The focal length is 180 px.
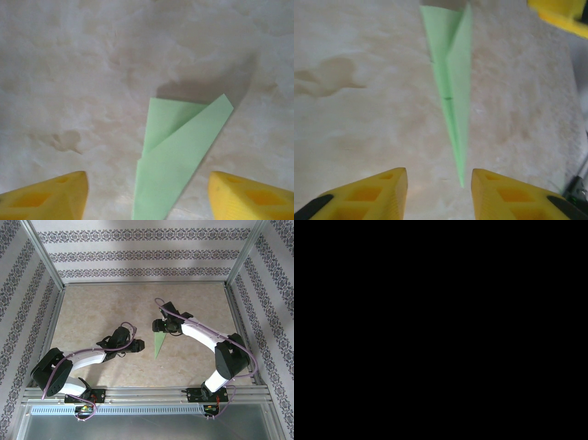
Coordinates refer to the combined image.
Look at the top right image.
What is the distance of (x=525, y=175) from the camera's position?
27.9 centimetres

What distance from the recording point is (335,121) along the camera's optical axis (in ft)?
0.42

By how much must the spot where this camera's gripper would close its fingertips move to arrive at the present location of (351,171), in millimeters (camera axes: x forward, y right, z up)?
(37, -64, -10)

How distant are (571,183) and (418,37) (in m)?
0.44

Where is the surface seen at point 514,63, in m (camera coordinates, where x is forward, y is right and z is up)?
(0.296, 0.126, 0.079)

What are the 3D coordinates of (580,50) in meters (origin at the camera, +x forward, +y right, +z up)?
(0.527, 0.421, 0.180)

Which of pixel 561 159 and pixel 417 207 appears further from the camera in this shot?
pixel 561 159

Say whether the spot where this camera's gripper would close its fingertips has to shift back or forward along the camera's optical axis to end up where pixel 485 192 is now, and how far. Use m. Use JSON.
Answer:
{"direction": "back", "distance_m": 0.024}

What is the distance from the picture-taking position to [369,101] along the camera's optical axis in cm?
14.5

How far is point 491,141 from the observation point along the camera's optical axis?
23.6 centimetres

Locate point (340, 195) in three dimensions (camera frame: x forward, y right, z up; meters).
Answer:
(0.064, -0.035, -0.030)

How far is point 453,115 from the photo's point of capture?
0.20 meters

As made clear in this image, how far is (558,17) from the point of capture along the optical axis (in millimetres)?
84

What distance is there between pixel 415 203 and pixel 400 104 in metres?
0.09

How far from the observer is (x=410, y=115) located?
166 mm

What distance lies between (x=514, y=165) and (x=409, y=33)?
22.6cm

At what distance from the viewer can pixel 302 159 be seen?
0.12 m

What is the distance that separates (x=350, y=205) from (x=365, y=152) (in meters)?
0.08

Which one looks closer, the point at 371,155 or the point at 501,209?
the point at 501,209

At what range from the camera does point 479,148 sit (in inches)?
8.64

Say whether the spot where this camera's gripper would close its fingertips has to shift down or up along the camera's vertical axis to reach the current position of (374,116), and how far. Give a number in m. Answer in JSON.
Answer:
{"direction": "up", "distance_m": 0.030}

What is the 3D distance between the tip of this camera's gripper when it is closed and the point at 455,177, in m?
0.11

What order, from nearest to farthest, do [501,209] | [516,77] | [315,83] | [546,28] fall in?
[501,209] → [315,83] → [516,77] → [546,28]

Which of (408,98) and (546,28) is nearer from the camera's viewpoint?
(408,98)

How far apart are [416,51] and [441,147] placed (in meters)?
0.10

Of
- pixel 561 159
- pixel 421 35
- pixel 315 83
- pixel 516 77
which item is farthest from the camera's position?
pixel 561 159

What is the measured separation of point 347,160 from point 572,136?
490 mm
